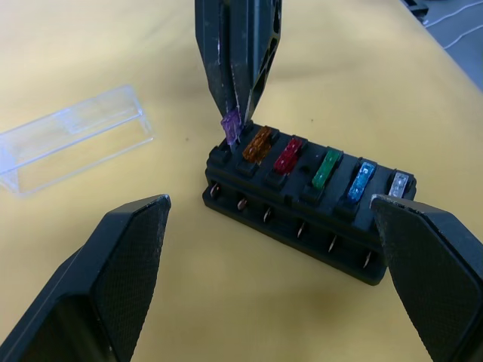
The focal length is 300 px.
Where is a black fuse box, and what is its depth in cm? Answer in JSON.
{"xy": [312, 220], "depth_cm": 13.3}
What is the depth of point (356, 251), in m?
0.13
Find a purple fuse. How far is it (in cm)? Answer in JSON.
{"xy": [230, 122], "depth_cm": 14.0}
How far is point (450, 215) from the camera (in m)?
0.07
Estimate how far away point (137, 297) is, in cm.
7.4
